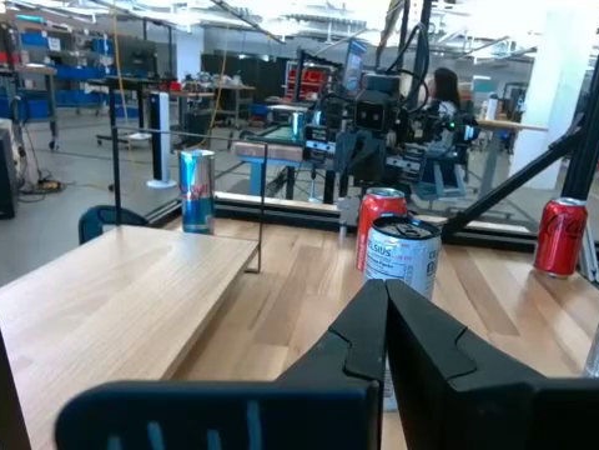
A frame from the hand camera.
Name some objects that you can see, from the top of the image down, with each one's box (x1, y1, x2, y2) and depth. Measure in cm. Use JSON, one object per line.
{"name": "blue storage bin", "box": [21, 32, 47, 48], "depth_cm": 408.9}
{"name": "blue storage bin", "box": [92, 39, 114, 56], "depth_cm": 432.7}
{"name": "blue storage bin", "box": [55, 65, 90, 80], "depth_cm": 430.4}
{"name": "blue storage bin", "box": [81, 92, 104, 105], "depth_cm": 478.2}
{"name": "Red Bull can", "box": [178, 150, 215, 235], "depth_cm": 65.0}
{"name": "red Coca-Cola can", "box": [534, 198, 588, 278], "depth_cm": 63.6}
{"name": "white Celsius can", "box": [364, 216, 441, 300], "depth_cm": 30.7}

